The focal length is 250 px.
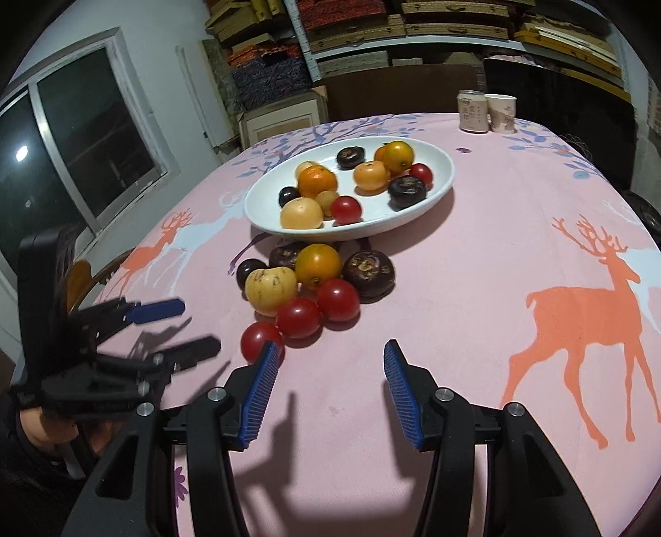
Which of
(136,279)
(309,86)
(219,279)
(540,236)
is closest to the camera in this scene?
(540,236)

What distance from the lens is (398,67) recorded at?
3.023 feet

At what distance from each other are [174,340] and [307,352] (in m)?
0.145

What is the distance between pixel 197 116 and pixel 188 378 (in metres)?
1.664

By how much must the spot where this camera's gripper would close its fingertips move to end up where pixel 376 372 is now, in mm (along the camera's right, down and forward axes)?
(26, 20, 21)

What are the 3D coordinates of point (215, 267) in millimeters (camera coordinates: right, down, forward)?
(-136, -17, 276)

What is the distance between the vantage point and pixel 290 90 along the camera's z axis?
1265 millimetres

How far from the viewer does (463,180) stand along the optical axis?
0.277 metres

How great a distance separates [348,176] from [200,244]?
0.230 metres

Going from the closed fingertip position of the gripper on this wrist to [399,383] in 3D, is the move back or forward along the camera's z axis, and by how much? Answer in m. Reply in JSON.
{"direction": "back", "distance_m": 0.040}

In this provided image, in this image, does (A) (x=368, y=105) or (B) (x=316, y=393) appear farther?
(A) (x=368, y=105)

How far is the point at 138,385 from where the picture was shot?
96mm

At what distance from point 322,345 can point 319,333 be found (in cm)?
1.1

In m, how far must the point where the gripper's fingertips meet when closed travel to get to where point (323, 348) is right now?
0.044

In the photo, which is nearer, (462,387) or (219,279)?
(462,387)

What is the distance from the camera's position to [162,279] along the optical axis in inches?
11.43

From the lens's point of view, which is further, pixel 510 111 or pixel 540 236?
pixel 510 111

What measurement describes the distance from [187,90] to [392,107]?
48.61 inches

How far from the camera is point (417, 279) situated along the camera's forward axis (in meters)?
0.192

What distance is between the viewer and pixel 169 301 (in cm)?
20.4

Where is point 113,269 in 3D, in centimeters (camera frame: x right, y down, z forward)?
(-78.2, -4.5, 65.8)

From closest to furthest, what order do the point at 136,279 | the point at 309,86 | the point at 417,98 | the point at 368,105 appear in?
the point at 136,279 < the point at 417,98 < the point at 368,105 < the point at 309,86

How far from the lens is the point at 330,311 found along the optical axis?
0.169 m

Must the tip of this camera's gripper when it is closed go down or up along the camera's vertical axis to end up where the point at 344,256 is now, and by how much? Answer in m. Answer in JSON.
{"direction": "up", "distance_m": 0.060}

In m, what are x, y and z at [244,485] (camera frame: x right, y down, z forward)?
(-0.054, 0.125, 0.112)

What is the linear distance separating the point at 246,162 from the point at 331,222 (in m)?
0.424

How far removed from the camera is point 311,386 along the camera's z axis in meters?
0.154
